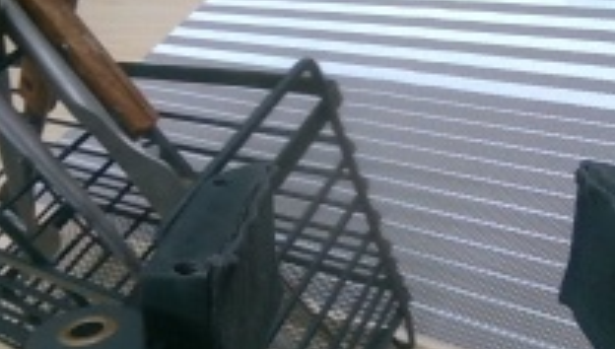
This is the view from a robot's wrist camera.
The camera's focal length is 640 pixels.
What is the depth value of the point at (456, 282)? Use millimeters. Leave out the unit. 277
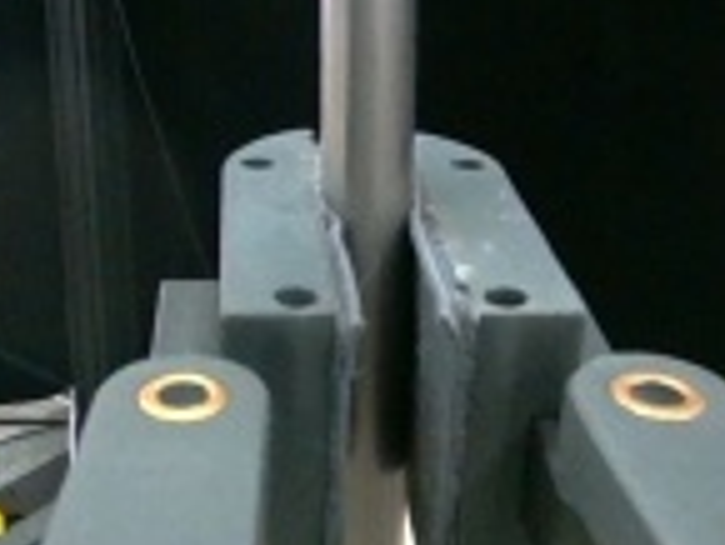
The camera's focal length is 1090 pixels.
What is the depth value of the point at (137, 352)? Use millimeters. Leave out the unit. 1730
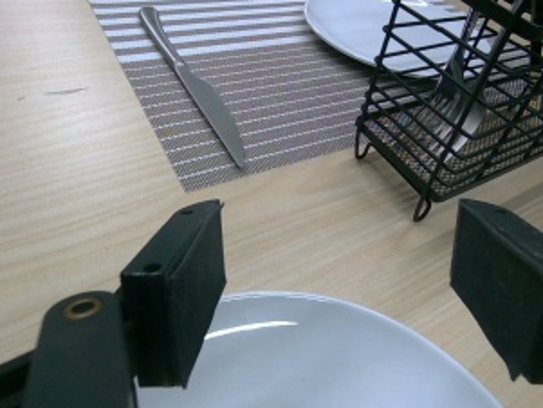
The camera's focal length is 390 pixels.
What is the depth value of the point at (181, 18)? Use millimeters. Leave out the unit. 384
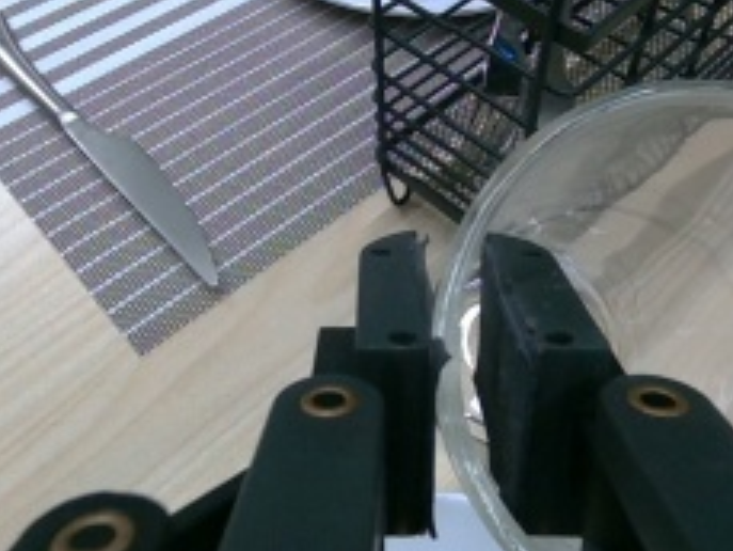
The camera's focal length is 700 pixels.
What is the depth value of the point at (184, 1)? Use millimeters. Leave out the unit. 381
